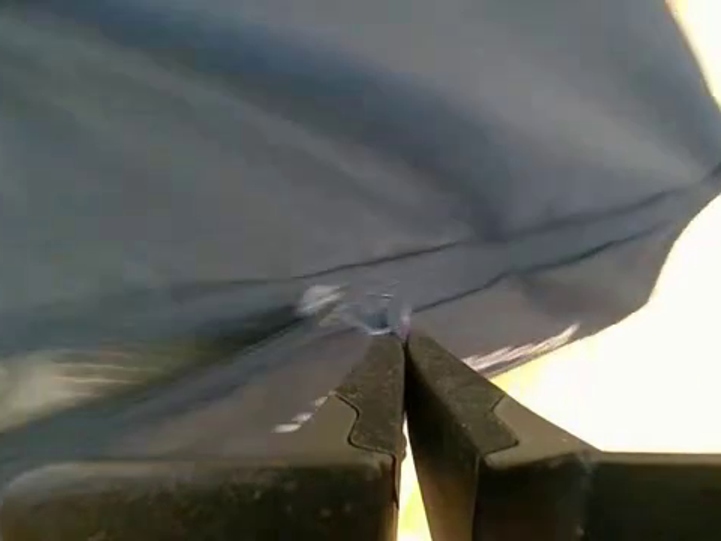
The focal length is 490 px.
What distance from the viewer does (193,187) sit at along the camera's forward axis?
0.567 ft

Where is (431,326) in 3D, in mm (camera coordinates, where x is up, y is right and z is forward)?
(-22, 28, 194)

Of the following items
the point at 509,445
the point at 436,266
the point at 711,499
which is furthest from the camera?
the point at 436,266

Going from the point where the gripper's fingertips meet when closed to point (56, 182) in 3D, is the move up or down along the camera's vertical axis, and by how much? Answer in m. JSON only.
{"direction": "up", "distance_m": 0.048}

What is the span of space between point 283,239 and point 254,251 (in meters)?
0.011

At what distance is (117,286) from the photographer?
161 mm

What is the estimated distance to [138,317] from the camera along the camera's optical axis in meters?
0.164

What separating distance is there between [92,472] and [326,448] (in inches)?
1.16

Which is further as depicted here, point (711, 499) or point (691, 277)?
point (691, 277)

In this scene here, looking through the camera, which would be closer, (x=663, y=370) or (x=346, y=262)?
(x=346, y=262)

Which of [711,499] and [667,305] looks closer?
[711,499]

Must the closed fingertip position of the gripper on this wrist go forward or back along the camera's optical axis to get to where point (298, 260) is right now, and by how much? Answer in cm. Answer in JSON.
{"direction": "forward", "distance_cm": 7.2}

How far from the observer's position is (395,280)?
0.635 feet

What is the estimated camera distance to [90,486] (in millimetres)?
34

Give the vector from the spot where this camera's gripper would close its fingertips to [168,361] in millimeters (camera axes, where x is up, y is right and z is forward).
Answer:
(-12, -77, 59)

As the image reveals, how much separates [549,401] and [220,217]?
0.547 ft

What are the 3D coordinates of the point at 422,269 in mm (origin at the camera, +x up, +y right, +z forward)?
(0, 25, 198)

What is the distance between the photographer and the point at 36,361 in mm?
158

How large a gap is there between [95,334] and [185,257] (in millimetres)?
38

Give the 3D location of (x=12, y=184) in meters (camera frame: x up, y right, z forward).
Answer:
(0.028, -0.112, 0.156)

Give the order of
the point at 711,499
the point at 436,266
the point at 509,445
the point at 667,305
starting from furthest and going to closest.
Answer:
the point at 667,305 → the point at 436,266 → the point at 509,445 → the point at 711,499

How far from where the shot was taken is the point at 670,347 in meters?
0.250

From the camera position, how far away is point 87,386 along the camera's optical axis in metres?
0.161

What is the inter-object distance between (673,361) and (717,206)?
0.113 metres

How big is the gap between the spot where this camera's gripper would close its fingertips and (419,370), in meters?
0.025

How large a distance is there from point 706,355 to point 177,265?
0.263 metres

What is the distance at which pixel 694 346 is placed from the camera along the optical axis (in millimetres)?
253
